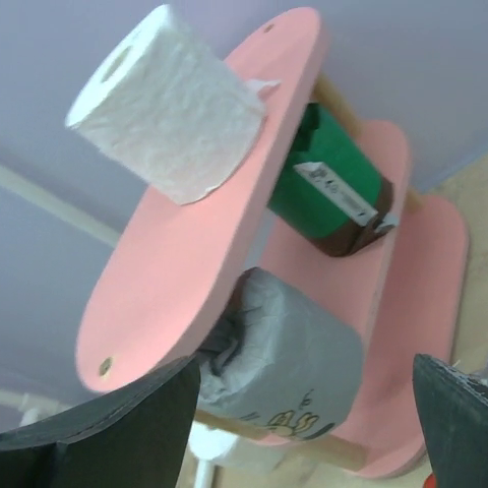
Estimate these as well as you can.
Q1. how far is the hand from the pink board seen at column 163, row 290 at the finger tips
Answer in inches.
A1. Approx. 7 in.

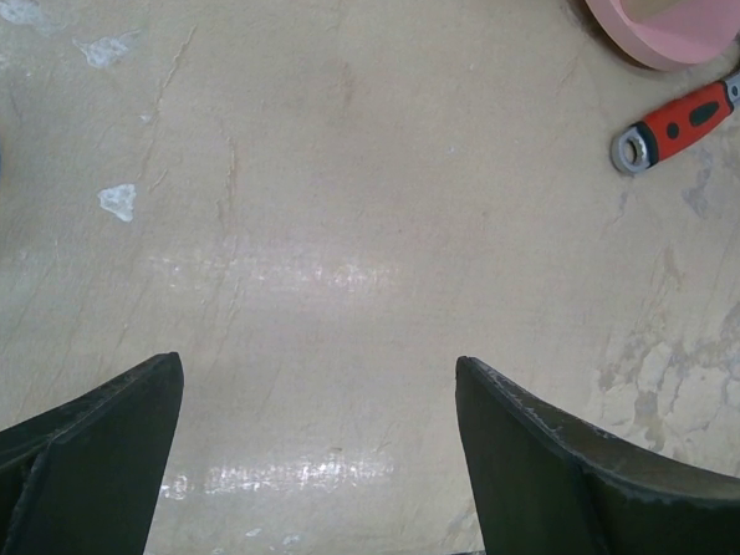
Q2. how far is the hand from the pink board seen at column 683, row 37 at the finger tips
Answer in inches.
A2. Approx. 15 in.

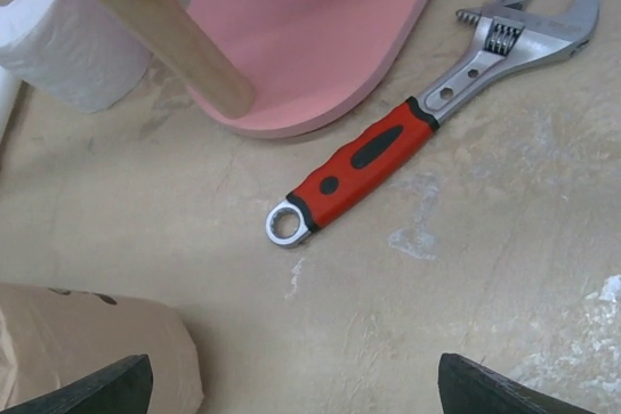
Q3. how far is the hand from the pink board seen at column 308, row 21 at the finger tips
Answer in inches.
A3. Approx. 11 in.

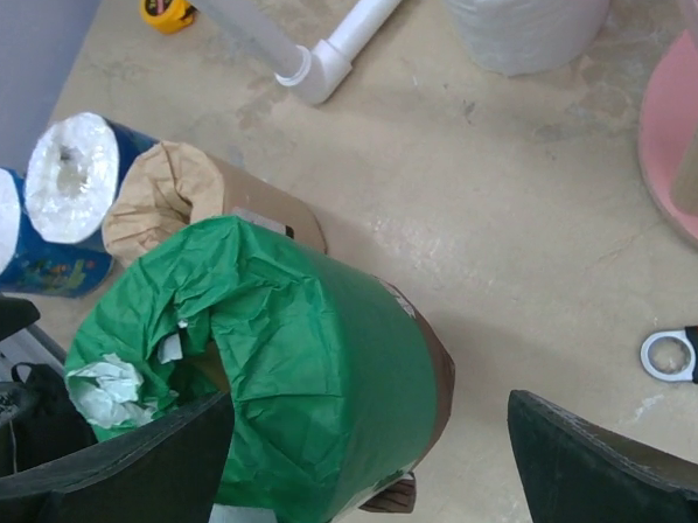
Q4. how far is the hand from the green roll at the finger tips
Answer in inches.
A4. Approx. 1 in.

